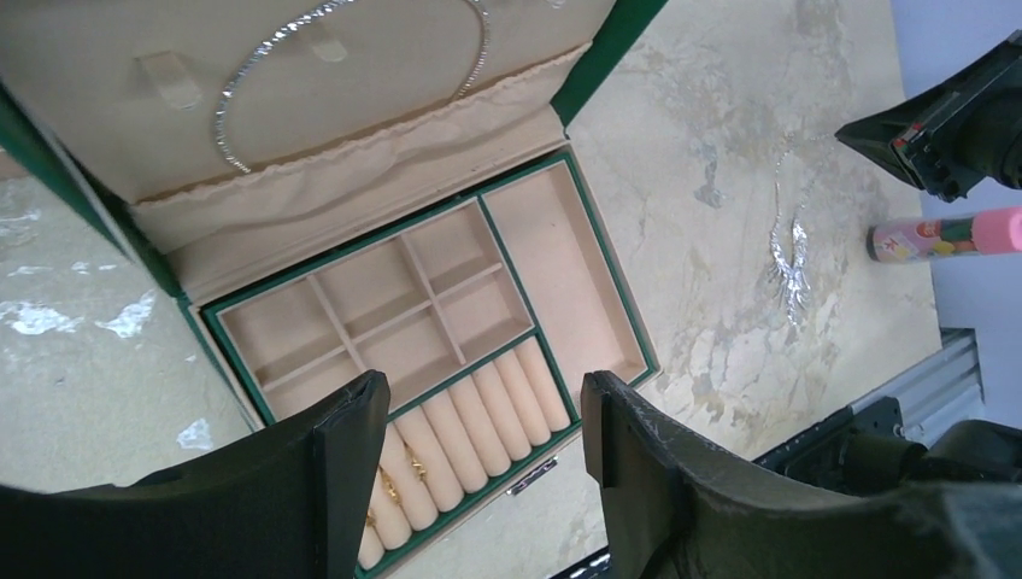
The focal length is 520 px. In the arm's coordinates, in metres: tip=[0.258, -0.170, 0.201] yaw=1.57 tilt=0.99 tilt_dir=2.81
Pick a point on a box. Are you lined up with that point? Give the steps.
Box: pixel (482, 452)
Where the gripper would land if lowered vertically: (381, 359)
Error right in the picture ≈ 0.058 m
Error up in the picture ≈ -0.053 m
Picture right, in the arm's axes = (cos(yaw), sin(yaw)) = (cos(1.57), sin(1.57)) = (0.001, 1.000)
Picture up, in the arm's axes = (-sin(yaw), cos(yaw)) = (-1.000, 0.001)
Move = error right × picture right + error up × picture up = 0.058 × (0.001, 1.000) + (-0.053) × (-1.000, 0.001) = (0.053, 0.058) m
New position = tip + move = (0.258, -0.170) + (0.053, 0.058) = (0.311, -0.112) m
Distance to move = √(0.053² + 0.058²) = 0.079 m
Lined up (within 0.02 m)? 0.079 ≥ 0.02, so no
